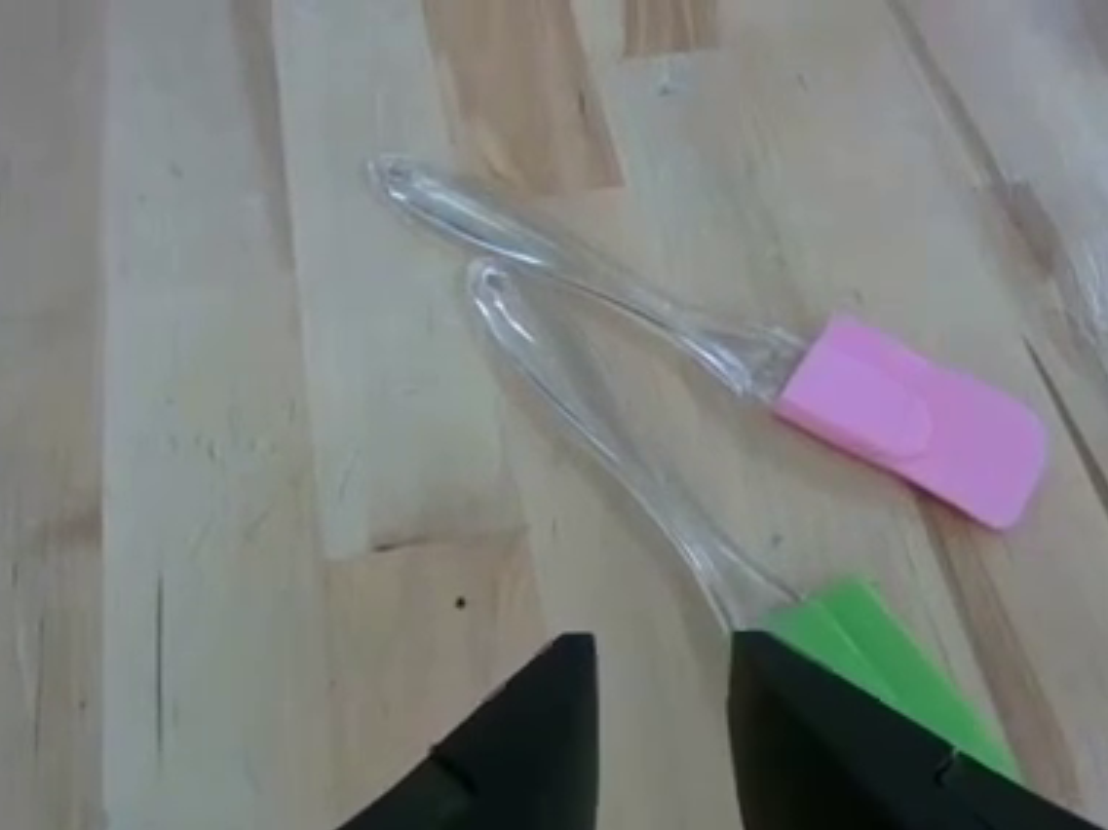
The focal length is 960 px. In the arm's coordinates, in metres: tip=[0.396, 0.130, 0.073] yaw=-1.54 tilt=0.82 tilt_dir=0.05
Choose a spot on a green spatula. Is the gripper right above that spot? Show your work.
Green spatula: pixel (893, 670)
Where the gripper would land: (658, 813)
Error right in the picture ≈ 0.049 m
Error up in the picture ≈ 0.029 m
Picture right, in the arm's axes = (cos(yaw), sin(yaw)) = (cos(-1.54), sin(-1.54)) = (0.031, -1.000)
Picture up, in the arm's axes = (-sin(yaw), cos(yaw)) = (1.000, 0.031)
Move = error right · picture right + error up · picture up = 0.049 · (0.031, -1.000) + 0.029 · (1.000, 0.031) = (0.031, -0.048) m
Goal = tip + move = (0.396, 0.130) + (0.031, -0.048) = (0.427, 0.082) m
Distance to move = √(0.031² + (-0.048)²) = 0.057 m
Lined up (within 0.02 m)? 0.057 ≥ 0.02, so no
